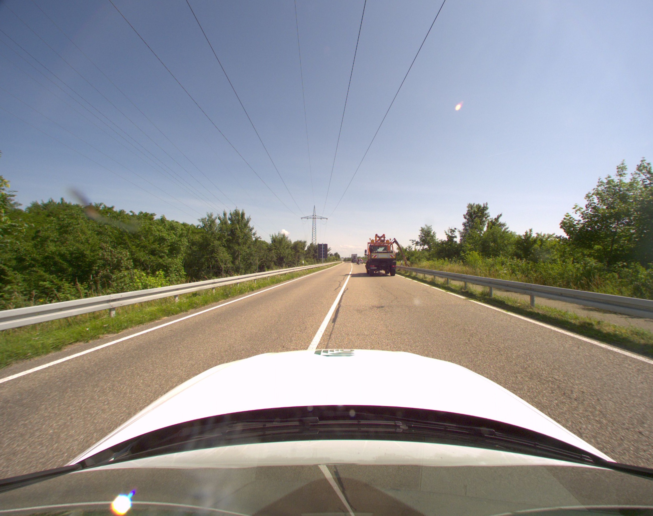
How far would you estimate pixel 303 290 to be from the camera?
11976 millimetres

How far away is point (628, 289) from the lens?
807 cm

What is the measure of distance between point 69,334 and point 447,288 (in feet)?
40.7

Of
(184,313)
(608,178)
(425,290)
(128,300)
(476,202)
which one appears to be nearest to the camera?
(128,300)

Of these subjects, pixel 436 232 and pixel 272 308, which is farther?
pixel 436 232

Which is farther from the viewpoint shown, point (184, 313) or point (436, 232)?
point (436, 232)

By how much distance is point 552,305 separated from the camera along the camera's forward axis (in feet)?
27.0

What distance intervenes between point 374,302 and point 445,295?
323 cm

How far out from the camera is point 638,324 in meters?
5.84

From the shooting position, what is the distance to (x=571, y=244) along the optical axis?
14.2 m

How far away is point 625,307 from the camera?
4439 millimetres

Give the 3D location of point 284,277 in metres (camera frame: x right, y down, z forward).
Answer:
(-3.38, 1.45, 17.55)

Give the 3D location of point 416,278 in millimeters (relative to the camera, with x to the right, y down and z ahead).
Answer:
(5981, 1513, 17060)

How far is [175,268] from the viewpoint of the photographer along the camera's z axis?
60.3 feet

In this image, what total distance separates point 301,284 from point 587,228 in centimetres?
1604

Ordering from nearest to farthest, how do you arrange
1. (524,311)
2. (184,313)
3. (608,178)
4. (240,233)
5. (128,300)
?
(128,300)
(524,311)
(184,313)
(608,178)
(240,233)

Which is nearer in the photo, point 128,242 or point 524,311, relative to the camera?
point 524,311

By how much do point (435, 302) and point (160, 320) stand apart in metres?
8.18

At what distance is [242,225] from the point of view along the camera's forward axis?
27.4 meters

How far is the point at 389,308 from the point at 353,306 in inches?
44.0

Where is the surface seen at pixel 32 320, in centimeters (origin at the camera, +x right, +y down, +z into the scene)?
(-517, 110, 423)

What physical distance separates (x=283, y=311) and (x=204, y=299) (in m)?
3.12

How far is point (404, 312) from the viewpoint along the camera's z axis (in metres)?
6.72
